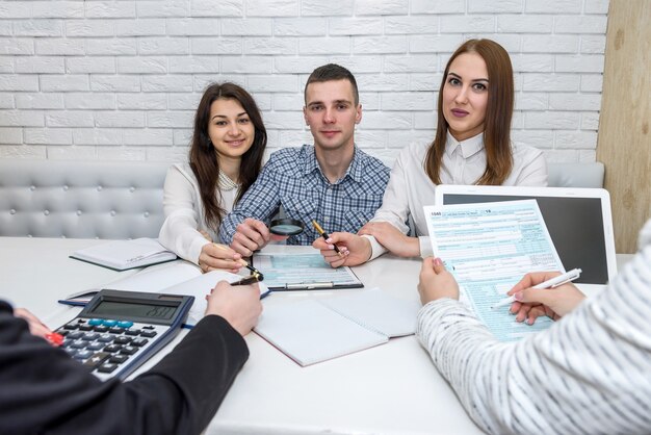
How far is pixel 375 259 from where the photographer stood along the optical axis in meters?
1.62

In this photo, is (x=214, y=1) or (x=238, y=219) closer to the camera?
(x=238, y=219)

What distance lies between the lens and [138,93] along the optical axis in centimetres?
275

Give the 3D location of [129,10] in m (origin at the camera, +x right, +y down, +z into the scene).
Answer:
(-1.00, -1.05, 2.66)

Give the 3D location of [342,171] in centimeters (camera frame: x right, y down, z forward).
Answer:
(8, -21, 231)

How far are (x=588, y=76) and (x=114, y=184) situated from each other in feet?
7.93

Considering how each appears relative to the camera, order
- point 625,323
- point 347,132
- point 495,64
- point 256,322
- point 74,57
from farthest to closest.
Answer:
point 74,57
point 347,132
point 495,64
point 256,322
point 625,323

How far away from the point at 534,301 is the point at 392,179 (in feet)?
3.62

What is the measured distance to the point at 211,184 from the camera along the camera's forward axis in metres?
2.35

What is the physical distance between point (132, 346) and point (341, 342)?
358mm

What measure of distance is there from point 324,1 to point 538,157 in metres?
1.32

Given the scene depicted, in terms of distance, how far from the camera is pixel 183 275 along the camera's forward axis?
136cm

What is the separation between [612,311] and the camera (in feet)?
1.71

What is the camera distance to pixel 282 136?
273 cm

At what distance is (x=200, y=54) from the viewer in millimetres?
2674

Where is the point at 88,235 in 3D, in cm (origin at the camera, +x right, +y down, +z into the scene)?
(-123, 9, 270)

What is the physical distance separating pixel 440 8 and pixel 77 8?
72.8 inches

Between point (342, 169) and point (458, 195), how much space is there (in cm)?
100

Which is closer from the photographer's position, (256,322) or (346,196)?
(256,322)

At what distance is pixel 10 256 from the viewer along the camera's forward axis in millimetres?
1574

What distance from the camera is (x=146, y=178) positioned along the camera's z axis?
2.62 m

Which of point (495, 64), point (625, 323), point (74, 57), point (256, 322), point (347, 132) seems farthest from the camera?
point (74, 57)

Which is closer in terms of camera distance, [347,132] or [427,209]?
[427,209]
